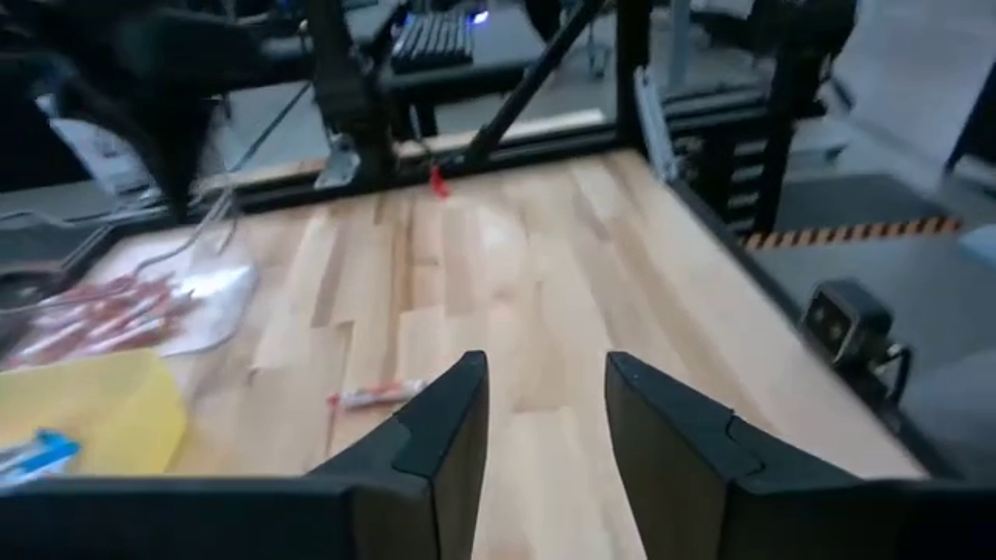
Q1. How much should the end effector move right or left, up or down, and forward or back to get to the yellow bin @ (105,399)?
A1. 32.0cm left, 16.1cm down, 23.7cm forward

